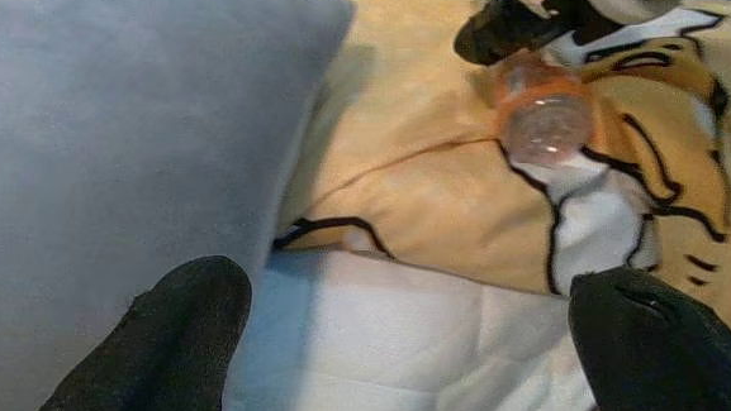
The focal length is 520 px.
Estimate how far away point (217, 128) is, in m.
0.233
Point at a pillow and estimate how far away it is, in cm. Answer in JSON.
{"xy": [134, 89], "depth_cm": 21.6}
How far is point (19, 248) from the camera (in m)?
0.179
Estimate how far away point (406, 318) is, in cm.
31.2
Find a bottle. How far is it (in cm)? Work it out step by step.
Location: (542, 101)
Edges: (541, 57), (546, 166)
Apparent span = √((546 − 541)² + (166 − 57)²) = 109 px
Actual span ≈ 6.6 cm
Depth = focal length × actual span ÷ apparent span = 520 × 6.6 ÷ 109 = 31.5 cm
